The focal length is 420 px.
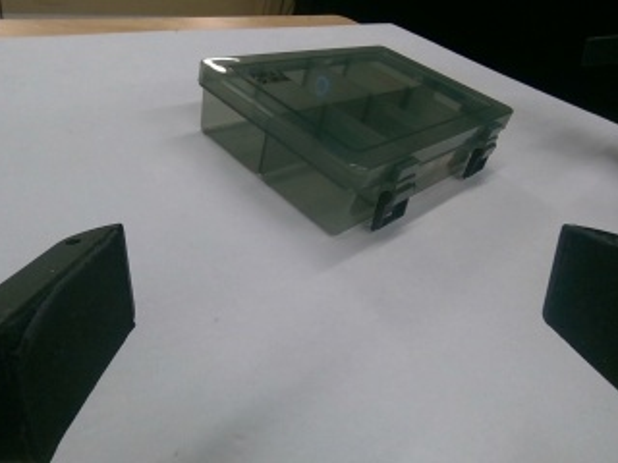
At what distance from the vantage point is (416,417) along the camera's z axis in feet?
0.524

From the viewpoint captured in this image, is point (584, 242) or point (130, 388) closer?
point (584, 242)

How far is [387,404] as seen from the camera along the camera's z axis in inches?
6.34

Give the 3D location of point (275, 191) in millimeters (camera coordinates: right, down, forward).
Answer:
(-20, -23, 248)

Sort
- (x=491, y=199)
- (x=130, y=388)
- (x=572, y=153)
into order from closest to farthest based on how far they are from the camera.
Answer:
(x=130, y=388)
(x=491, y=199)
(x=572, y=153)

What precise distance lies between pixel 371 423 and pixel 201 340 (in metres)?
0.071

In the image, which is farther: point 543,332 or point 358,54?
point 358,54

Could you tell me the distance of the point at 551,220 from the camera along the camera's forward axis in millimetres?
305

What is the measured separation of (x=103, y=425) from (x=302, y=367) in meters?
0.072

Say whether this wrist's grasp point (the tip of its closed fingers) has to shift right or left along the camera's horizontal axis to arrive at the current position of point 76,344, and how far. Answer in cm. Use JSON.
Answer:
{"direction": "left", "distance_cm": 4.5}

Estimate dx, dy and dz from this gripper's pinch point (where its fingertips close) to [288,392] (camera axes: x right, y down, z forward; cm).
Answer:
(-1.3, 5.7, 4.2)

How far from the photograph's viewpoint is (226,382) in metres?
0.151

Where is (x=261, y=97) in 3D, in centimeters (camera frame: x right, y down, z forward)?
(-2.7, -7.6, 23.7)

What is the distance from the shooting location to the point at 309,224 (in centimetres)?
23.2

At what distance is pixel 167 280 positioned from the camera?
0.179m

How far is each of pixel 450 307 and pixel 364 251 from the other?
0.052m

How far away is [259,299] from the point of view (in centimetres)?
18.4

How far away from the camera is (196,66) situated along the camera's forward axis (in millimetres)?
363

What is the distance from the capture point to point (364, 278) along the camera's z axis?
0.211 meters

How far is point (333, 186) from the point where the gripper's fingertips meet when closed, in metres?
0.104

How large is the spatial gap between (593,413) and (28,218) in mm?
264

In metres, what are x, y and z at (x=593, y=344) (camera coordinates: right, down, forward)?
(0.058, 0.023, 0.086)

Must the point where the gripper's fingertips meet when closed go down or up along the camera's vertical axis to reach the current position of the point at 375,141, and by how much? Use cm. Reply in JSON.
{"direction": "up", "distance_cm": 5.0}

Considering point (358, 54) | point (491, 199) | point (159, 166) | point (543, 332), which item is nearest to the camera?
point (543, 332)

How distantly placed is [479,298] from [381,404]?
92mm

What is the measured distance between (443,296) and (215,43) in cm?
34.0

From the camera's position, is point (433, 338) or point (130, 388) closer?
point (130, 388)
